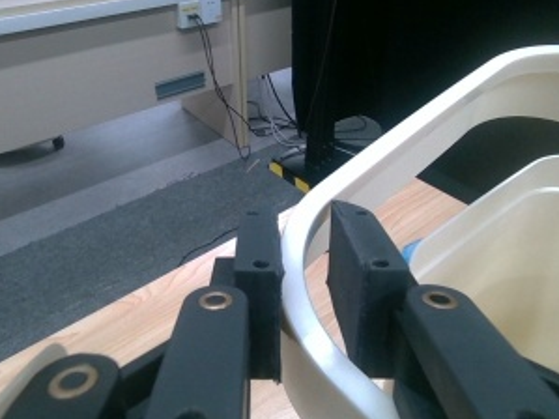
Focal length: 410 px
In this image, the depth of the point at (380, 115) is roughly 164.9 cm.
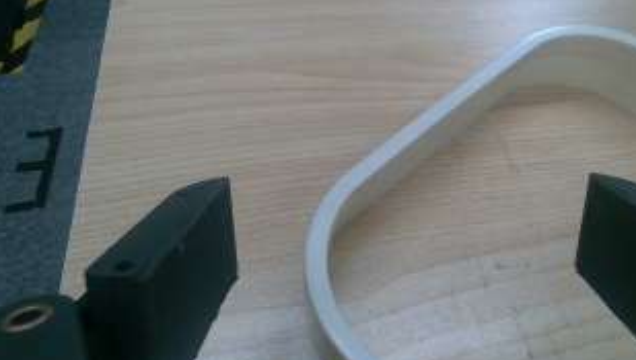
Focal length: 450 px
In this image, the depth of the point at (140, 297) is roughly 6.5 cm.
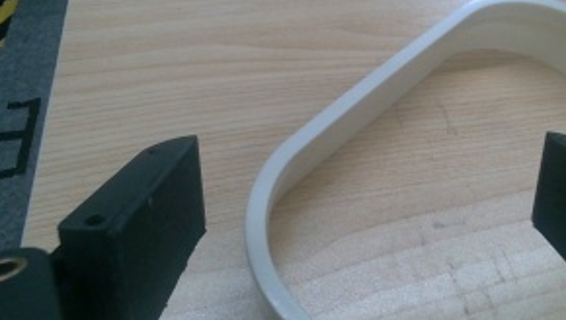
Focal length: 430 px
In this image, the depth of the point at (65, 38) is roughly 21.5 cm.
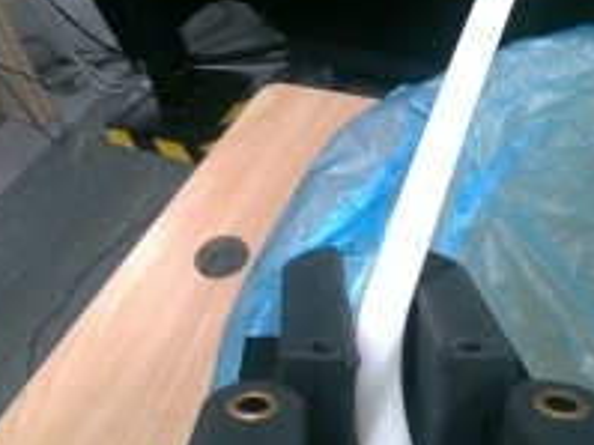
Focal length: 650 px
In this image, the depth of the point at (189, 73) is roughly 168.2 cm.
